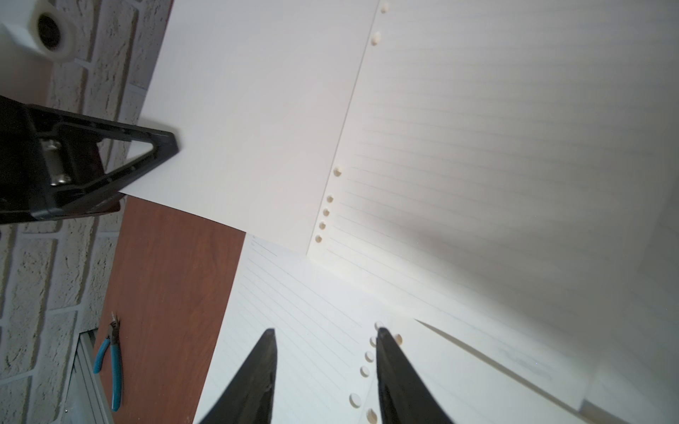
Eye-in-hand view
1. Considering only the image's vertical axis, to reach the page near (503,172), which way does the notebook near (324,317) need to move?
Up
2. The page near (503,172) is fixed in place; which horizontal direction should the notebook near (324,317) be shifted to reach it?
Right
